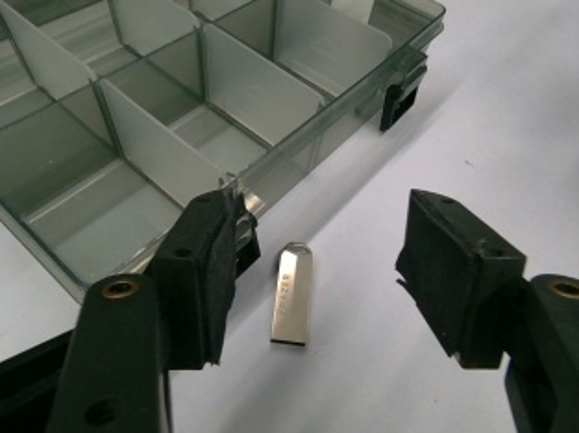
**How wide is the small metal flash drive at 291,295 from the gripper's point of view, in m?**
Around 0.013 m.

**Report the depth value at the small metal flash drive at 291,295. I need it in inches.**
Around 5.7 in.

